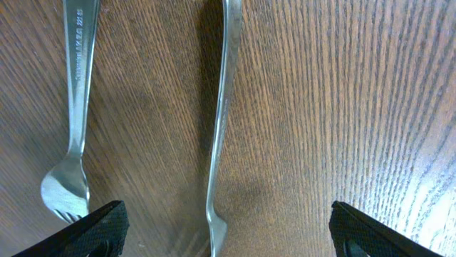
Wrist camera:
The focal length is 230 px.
If a pointer landed on the metal handle at (x=84, y=45) when it was meant for the thin metal utensil at (x=230, y=28), which direction would correct it, right or left?
Right
If the arm slides the thin metal utensil at (x=230, y=28) to the right in the image, does that move it away from or toward the metal handle at (x=84, y=45)?
Away from
If only the fork at (x=65, y=195) can be moved, which way, left or right, should it go in the camera image to line up with the gripper?
Right
